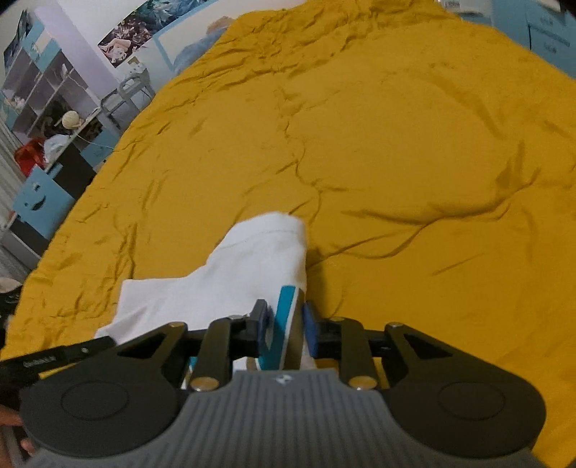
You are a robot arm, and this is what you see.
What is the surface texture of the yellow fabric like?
Wrinkled and creased

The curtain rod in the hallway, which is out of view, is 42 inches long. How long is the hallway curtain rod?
42 inches

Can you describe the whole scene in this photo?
A black two-fingered gripper reaches over a bed covered in mustard-yellow fabric, with a crumpled white cloth just beyond its fingers. In the background at the upper left there is a desk area with shelves, a chair and other items.

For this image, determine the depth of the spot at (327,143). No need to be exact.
Estimated at 328 mm.

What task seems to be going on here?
The gripper seems to be handling a white cloth on the bed, perhaps to pick it up or fold it.

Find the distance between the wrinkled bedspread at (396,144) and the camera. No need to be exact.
271 mm, roughly.

